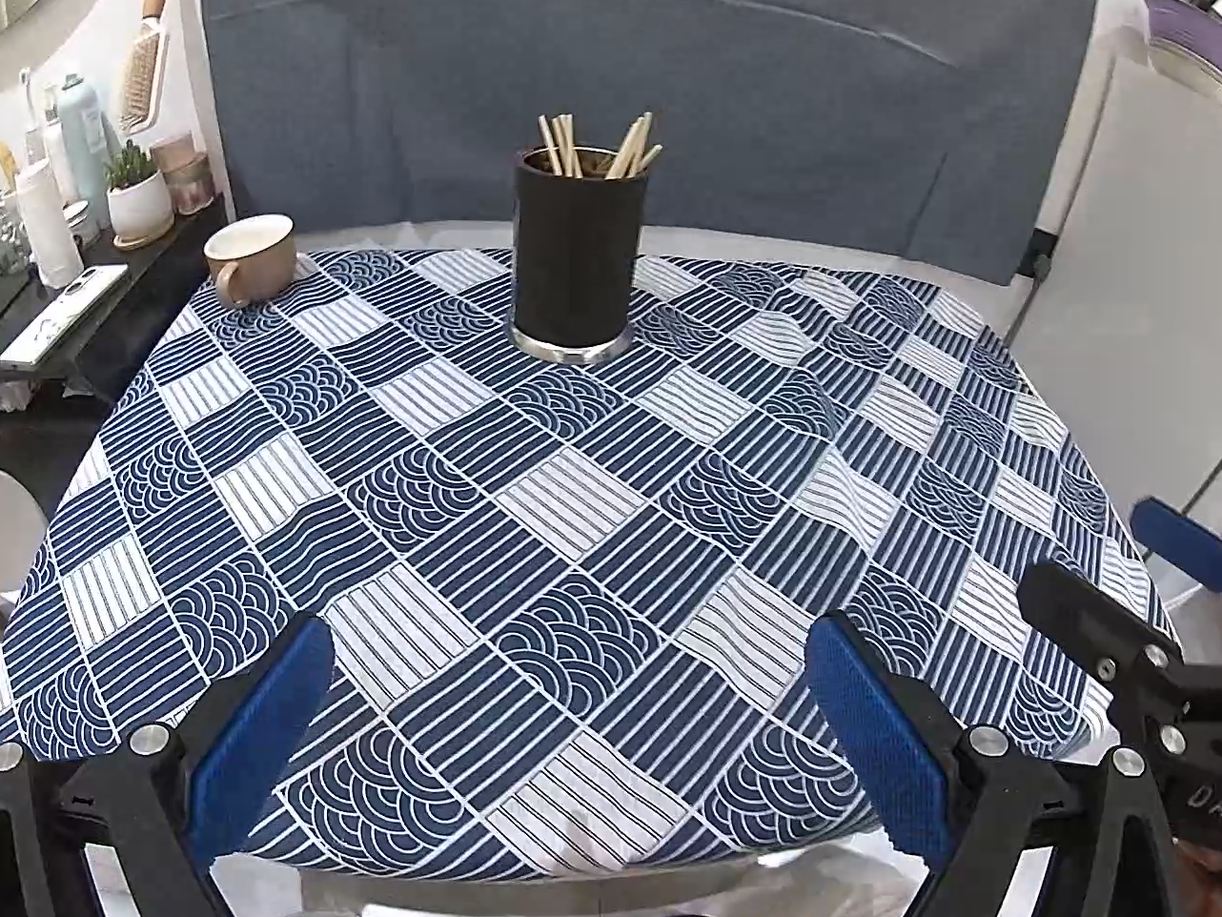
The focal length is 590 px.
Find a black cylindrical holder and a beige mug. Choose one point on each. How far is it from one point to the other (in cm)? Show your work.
Black cylindrical holder: at (578, 255), depth ≈ 43.5 cm
Beige mug: at (253, 258), depth ≈ 49.2 cm
Difference in the image plane ≈ 31.7 cm
Depth difference = 49.2 - 43.5 = 5.7 cm
Total distance = sqrt(difference in the image plane^2 + depth difference^2) = sqrt(31.7^2 + 5.7^2) = 32.2 cm
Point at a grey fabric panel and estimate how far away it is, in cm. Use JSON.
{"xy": [617, 70], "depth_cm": 54.5}
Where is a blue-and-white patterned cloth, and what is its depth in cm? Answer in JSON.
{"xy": [568, 499], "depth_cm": 39.5}
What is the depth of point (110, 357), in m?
0.429
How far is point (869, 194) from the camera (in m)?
0.652
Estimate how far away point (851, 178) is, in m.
0.637
